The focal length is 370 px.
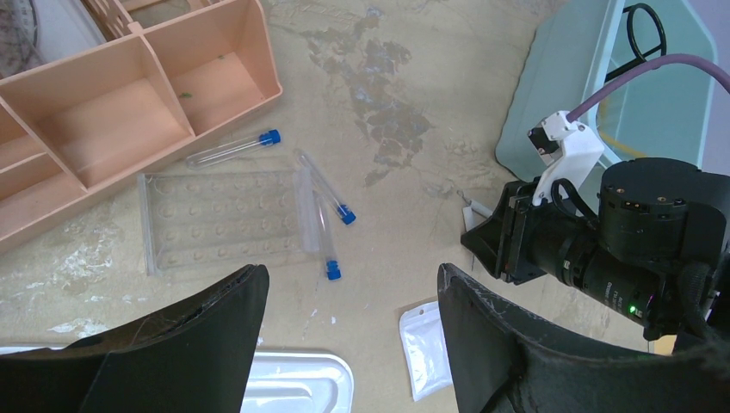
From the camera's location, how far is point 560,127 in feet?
0.99

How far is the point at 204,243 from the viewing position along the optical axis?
0.31 metres

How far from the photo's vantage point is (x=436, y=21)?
18.00 inches

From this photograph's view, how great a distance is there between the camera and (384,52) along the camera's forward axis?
417mm

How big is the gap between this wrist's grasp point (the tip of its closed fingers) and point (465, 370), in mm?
58

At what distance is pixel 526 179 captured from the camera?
0.48 metres

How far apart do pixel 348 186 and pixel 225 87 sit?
0.15 metres

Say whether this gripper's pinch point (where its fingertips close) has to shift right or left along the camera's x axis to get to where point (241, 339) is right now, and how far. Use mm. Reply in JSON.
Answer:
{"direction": "left", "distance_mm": 33}

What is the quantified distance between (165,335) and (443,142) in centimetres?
40.6

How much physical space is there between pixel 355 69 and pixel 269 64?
0.403 ft

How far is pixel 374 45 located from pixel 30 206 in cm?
33.9

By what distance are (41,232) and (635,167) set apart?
1.361 feet

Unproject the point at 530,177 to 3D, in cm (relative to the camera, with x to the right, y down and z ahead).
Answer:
(20.5, -4.1, 47.3)

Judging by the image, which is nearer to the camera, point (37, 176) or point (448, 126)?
point (37, 176)

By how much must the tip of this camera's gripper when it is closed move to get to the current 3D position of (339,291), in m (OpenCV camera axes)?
(-0.023, 0.055, 0.219)

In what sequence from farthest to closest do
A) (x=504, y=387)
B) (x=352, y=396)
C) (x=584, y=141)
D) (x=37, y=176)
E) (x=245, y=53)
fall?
1. (x=352, y=396)
2. (x=245, y=53)
3. (x=584, y=141)
4. (x=37, y=176)
5. (x=504, y=387)

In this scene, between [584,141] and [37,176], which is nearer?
[37,176]

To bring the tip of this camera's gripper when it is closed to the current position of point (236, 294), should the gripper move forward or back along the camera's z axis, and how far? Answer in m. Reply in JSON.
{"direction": "back", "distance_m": 0.036}

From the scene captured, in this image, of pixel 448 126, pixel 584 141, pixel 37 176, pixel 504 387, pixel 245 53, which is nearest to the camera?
pixel 504 387

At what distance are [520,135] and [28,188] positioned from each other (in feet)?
1.52

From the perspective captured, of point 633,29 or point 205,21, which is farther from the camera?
point 633,29

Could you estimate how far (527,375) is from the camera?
6.6 centimetres

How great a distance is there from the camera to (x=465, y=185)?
0.46 meters

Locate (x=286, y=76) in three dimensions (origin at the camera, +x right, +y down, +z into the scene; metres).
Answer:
(-0.082, -0.131, 0.360)

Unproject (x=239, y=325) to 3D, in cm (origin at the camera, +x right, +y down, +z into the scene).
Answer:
(-4.1, 3.6, 11.5)

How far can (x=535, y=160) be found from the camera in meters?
0.43

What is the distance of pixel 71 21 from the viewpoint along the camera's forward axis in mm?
245
